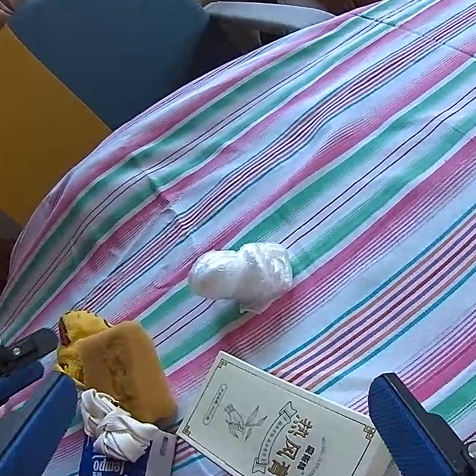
- If you numbered the white plastic wad at pixel x=241, y=271 and the yellow sponge at pixel x=124, y=374 from left to right, which would get number 1: the yellow sponge at pixel x=124, y=374 or the white plastic wad at pixel x=241, y=271?
= the yellow sponge
- If a cursor moved straight across the picture from right to left, would it pass the blue tissue pack at pixel x=121, y=471 before the white plastic wad at pixel x=241, y=271?
= no
